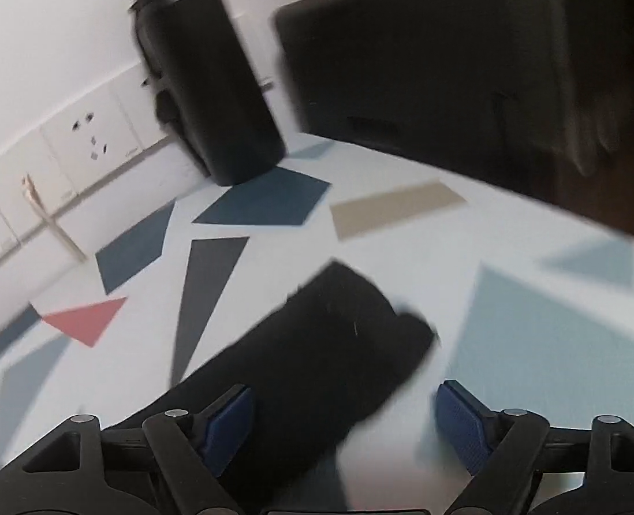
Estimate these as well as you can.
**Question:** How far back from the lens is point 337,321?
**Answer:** 21.5 centimeters.

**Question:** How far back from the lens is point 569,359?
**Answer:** 14.9 centimeters.

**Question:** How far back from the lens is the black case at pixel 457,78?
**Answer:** 26.8 centimeters.

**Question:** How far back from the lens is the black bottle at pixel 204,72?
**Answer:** 35.8 centimeters.

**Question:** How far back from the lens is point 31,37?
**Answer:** 33.0 centimeters.

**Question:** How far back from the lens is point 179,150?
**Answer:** 45.3 centimeters.

